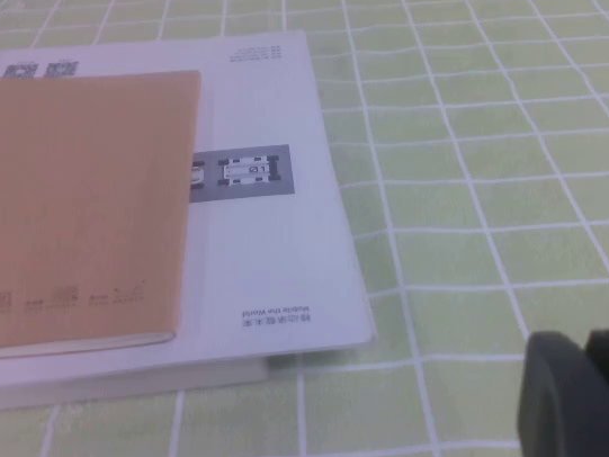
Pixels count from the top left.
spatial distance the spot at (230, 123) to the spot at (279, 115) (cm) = 2.8
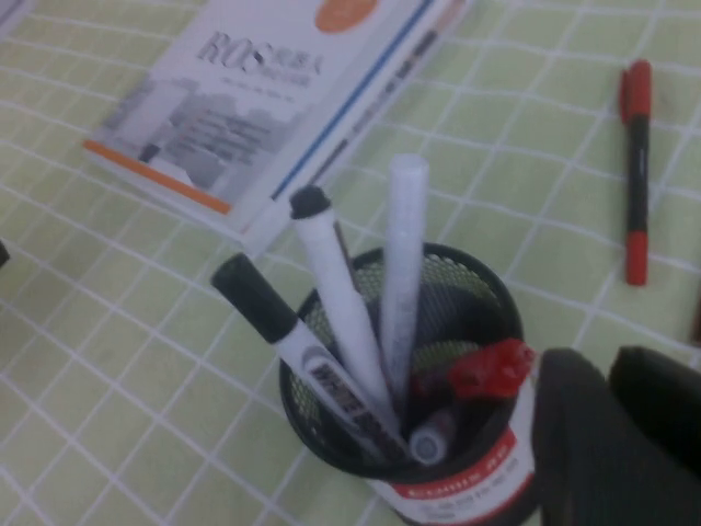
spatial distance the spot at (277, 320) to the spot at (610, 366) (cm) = 14.3
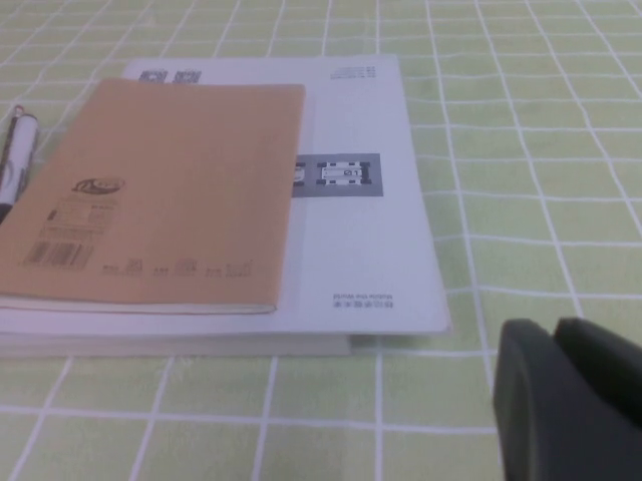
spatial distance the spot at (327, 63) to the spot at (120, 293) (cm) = 26.7
